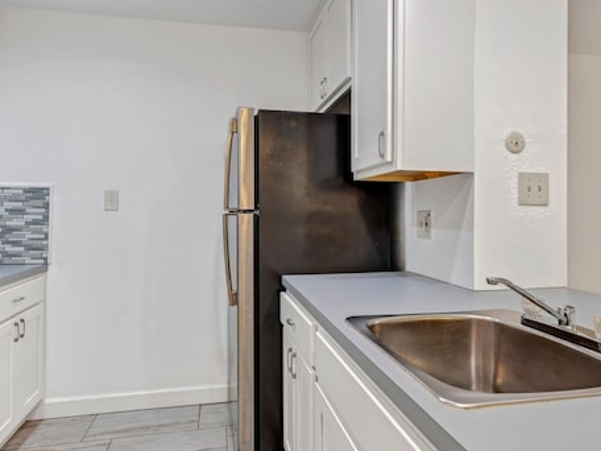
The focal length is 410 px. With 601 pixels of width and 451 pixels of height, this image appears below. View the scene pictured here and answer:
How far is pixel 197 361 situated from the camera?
8.34ft

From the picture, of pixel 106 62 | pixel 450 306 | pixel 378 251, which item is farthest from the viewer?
pixel 106 62

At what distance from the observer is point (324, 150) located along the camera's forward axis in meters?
1.89

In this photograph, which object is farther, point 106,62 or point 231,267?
point 106,62

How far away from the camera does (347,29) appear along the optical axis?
73.5 inches

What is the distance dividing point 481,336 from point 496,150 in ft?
2.35

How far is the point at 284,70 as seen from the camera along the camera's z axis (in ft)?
8.58

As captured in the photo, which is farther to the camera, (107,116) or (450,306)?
(107,116)

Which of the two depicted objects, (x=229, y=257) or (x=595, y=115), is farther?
(x=595, y=115)

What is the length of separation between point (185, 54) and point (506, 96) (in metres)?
1.87

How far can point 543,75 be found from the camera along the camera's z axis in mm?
1522

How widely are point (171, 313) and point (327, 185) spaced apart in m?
1.32

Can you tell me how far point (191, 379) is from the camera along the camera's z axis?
2.54 m

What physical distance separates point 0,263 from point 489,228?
99.8 inches

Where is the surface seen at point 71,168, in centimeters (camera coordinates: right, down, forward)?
(-136, -34, 236)

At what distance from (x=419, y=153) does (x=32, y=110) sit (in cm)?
221

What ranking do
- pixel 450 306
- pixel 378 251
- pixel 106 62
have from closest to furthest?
1. pixel 450 306
2. pixel 378 251
3. pixel 106 62

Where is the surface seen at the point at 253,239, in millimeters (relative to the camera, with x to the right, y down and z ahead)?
(-214, 61, 1833)

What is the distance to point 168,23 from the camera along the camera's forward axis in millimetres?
2450

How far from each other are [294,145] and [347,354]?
42.6 inches

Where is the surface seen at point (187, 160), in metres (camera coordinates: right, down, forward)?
(-0.71, -0.41, 2.50)

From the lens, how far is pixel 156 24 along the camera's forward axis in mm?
2436

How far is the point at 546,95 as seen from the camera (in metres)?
1.53
